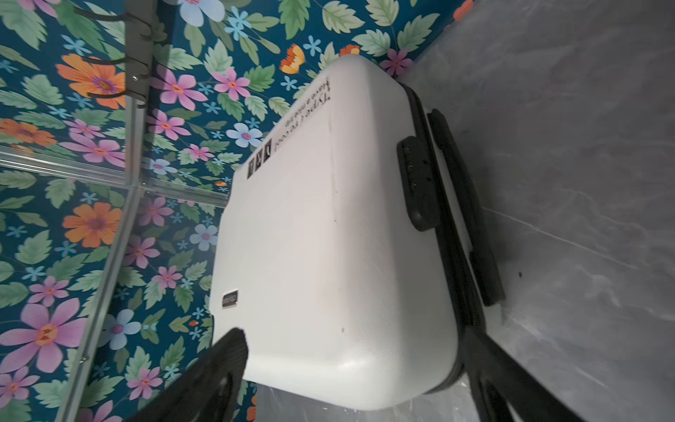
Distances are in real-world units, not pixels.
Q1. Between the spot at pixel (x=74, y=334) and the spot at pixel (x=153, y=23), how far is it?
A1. About 692 millimeters

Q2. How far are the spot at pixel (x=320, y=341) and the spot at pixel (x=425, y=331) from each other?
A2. About 74 millimeters

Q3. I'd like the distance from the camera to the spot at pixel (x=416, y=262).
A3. About 180 millimeters

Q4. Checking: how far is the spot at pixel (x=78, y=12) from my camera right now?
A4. About 360 millimeters

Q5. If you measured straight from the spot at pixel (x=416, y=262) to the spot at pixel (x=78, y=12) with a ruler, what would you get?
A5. About 591 millimeters

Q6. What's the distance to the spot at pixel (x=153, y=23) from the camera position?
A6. About 350 millimeters

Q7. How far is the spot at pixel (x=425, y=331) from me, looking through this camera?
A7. About 163 millimeters

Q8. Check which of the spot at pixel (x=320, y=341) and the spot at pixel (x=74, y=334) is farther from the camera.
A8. The spot at pixel (x=74, y=334)

